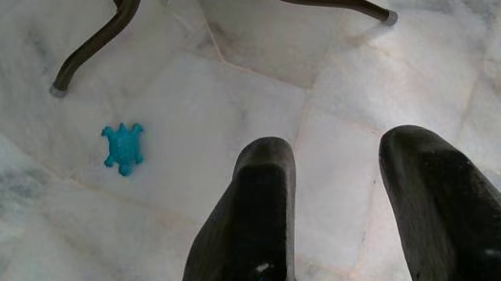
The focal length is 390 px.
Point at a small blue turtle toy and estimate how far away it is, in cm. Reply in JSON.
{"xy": [122, 145], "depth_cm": 66.5}
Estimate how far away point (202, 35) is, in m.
0.73
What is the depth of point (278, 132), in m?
0.69
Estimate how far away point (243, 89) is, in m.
0.70
